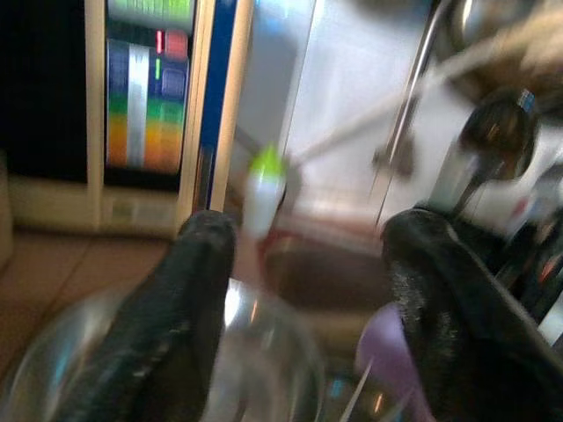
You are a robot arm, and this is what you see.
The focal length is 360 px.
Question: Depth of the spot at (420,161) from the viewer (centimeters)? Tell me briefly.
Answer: The spot at (420,161) is at a depth of 59.5 centimeters.

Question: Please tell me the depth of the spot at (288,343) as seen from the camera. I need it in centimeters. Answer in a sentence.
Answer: From where the picture was taken, the spot at (288,343) is about 26.6 centimeters away.

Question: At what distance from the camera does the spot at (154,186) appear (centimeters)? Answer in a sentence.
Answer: The distance from the camera to the spot at (154,186) is 35.0 centimeters.

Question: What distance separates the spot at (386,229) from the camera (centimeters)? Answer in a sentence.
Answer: The camera is separated from the spot at (386,229) by 10.1 centimeters.

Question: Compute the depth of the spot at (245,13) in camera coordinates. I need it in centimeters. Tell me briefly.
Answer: The scene depth at the spot at (245,13) is 31.3 centimeters.

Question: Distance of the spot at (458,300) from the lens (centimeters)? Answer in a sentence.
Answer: Along the camera's viewing axis, the spot at (458,300) is 6.5 centimeters out.

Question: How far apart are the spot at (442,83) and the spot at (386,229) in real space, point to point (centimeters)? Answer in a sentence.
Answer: The estimated distance from the spot at (386,229) to the spot at (442,83) is 53.2 centimeters.

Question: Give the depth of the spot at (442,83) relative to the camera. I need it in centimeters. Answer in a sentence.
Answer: The camera's distance to the spot at (442,83) comes out to 54.2 centimeters.

